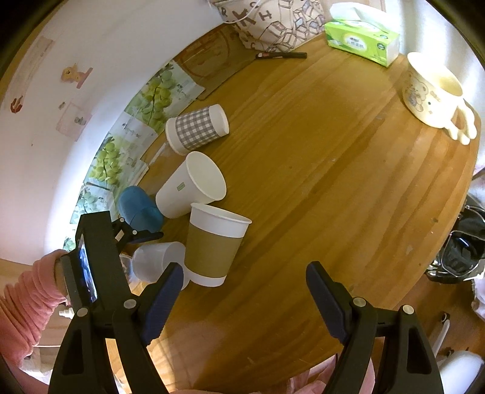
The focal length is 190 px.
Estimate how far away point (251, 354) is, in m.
0.197
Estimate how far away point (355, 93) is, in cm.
20.8
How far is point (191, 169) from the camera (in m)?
0.211
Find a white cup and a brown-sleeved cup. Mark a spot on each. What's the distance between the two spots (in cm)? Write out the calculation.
White cup: at (197, 181), depth: about 21.3 cm
Brown-sleeved cup: at (216, 230), depth: about 18.4 cm
Difference across the image: about 6.1 cm
Depth difference = 21.3 - 18.4 = 2.9 cm
Total distance = sqrt(difference across the image^2 + depth difference^2) = sqrt(6.1^2 + 2.9^2) = 6.8 cm
